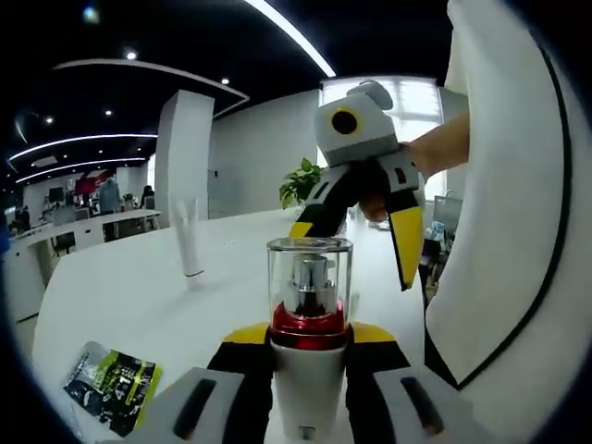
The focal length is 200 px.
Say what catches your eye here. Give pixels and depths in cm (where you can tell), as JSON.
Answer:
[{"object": "table", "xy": [361, 236]}, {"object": "pump bottle", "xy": [310, 319], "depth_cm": 8.5}]

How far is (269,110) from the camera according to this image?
271.7 cm

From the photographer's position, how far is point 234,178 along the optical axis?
323.7 centimetres

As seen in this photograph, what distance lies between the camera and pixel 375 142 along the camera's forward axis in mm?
158

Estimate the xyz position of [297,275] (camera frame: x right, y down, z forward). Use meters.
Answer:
(-0.003, 0.018, 0.086)

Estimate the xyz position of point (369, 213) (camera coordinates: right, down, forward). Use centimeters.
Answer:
(7.2, -2.3, 20.9)

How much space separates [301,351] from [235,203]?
139.09 inches

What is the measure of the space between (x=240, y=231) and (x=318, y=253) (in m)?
0.808

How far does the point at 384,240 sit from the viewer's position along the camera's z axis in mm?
765

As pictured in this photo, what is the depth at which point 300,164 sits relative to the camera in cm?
268.1

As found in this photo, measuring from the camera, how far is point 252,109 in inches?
112.15

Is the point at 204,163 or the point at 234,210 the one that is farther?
the point at 234,210

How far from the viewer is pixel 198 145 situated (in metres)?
2.351

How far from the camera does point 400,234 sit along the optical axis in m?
0.110

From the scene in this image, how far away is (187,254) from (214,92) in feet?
10.684

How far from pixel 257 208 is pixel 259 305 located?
9.755 feet

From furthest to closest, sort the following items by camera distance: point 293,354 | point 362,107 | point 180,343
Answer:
1. point 180,343
2. point 362,107
3. point 293,354

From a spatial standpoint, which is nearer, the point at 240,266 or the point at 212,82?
the point at 240,266
